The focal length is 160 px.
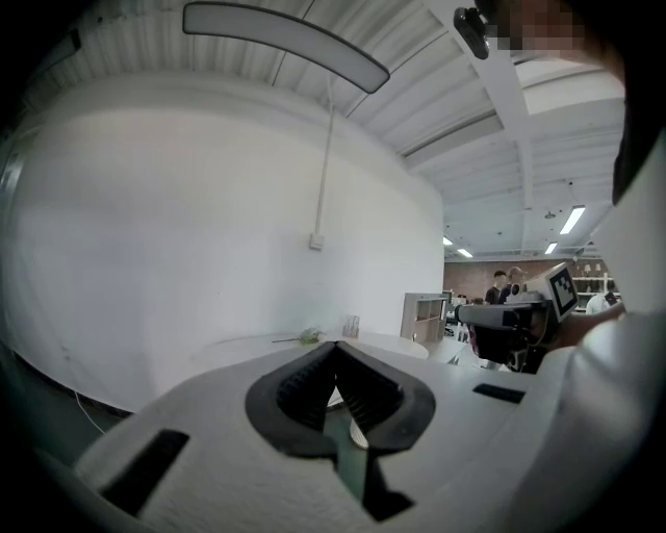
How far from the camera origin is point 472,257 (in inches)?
174.85

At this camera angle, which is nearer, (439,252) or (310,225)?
(310,225)

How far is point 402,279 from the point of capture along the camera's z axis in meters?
1.490

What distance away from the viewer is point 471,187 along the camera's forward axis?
1.836m

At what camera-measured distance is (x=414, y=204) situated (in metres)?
1.659

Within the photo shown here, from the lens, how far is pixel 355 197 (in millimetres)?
1181

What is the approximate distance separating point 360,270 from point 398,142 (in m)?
1.521

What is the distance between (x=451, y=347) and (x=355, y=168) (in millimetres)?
2238

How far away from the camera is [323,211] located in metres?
1.031

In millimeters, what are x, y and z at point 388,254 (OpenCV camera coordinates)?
(500, -105, 1377)

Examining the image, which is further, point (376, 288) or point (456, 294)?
point (456, 294)

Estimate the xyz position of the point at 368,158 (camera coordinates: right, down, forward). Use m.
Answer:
(0.329, -1.004, 1.281)

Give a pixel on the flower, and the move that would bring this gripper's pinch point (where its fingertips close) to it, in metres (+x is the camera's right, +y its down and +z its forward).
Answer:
[309,336], offset (-0.137, 0.328, 0.687)

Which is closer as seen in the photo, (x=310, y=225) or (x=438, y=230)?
(x=310, y=225)

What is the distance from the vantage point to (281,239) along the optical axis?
0.888 meters

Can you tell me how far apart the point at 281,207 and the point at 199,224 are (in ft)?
1.534

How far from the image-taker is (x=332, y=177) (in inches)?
42.25

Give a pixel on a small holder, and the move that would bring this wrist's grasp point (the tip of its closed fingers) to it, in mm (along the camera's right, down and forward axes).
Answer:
(352, 325), offset (114, 334, 873)

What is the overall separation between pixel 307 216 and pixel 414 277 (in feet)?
4.319
